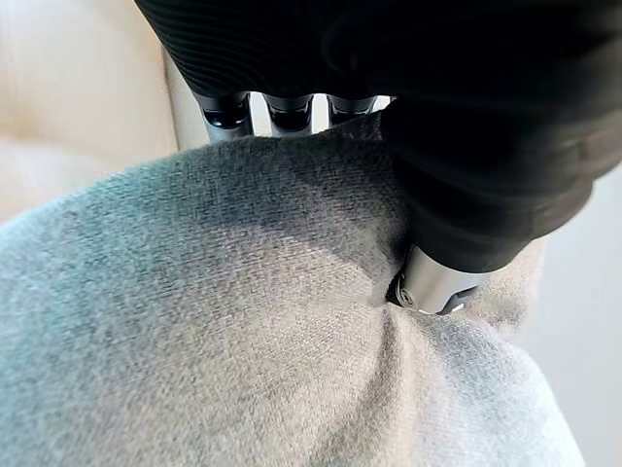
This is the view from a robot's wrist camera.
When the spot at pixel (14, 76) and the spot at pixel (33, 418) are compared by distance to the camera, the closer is the spot at pixel (33, 418).
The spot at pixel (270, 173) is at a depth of 6.8 cm.
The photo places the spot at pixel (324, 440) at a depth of 8.3 cm.
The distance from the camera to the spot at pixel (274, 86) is 6.8 cm.
